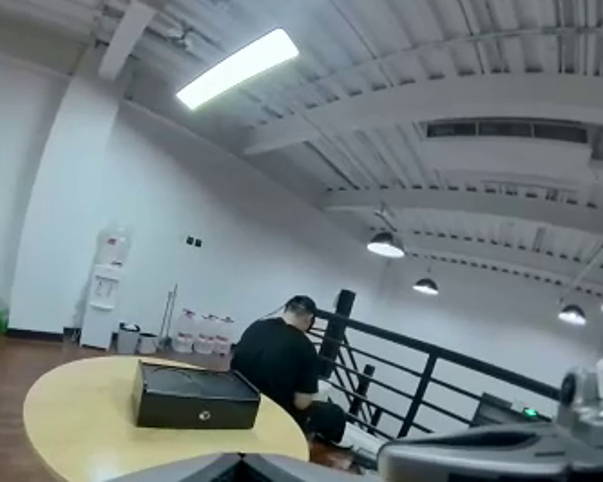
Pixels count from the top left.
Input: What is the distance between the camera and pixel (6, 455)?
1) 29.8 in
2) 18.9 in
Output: 2)
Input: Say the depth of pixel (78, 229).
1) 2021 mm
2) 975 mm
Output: 1)
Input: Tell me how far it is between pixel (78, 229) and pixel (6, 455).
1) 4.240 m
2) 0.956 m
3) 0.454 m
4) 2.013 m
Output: 4)
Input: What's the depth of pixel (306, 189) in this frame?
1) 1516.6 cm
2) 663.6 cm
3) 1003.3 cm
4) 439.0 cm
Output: 4)
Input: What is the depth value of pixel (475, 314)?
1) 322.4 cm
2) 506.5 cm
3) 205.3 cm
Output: 2)
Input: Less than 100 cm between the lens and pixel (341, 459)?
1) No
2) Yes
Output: 1)
